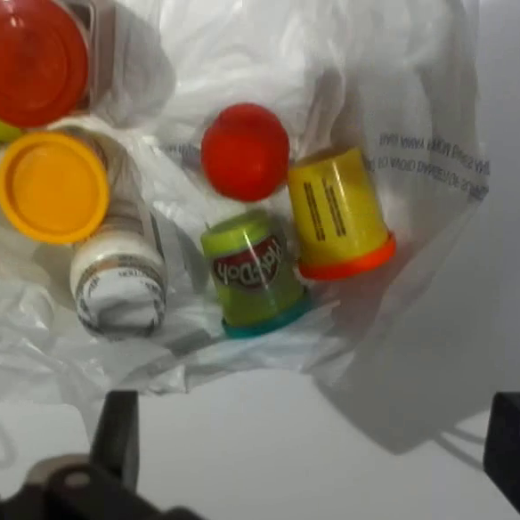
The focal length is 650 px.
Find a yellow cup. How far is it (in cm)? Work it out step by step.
Pixel: (337, 209)
Edges: (313, 160), (355, 275)
Span in the image = √((355 - 313)² + (275 - 160)²) = 122 px
True span ≈ 6.0 cm
Distance from the camera = focal length · true span / span in the image = 650 · 6.0 / 122 = 32.0 cm
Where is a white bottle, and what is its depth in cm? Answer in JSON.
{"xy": [118, 289], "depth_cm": 28.9}
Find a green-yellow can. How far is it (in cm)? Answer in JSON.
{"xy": [252, 271], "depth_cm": 33.4}
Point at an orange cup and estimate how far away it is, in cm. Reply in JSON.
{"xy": [52, 188], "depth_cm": 29.9}
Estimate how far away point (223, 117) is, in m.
0.314
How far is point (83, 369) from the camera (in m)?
0.311
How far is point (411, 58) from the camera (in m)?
0.287
